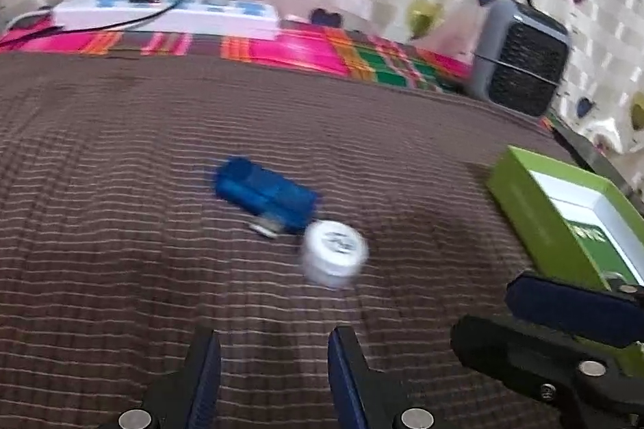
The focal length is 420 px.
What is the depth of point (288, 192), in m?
0.209
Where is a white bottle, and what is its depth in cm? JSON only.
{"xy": [334, 251], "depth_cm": 17.8}
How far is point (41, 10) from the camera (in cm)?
43.2
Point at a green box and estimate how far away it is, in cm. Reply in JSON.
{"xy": [536, 199], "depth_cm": 22.7}
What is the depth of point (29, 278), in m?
0.158
